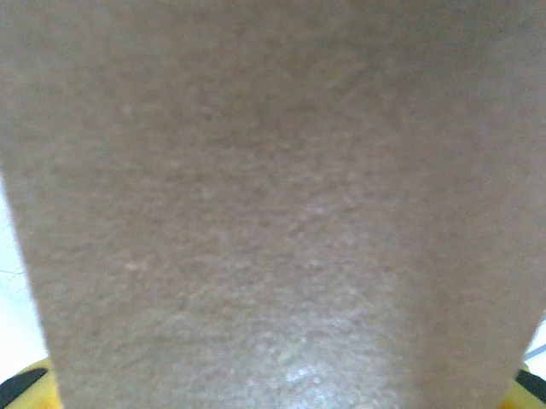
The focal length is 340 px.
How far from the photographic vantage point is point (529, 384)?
0.189 feet

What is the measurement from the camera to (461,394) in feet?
0.188

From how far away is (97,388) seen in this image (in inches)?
2.25

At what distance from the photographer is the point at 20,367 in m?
0.223
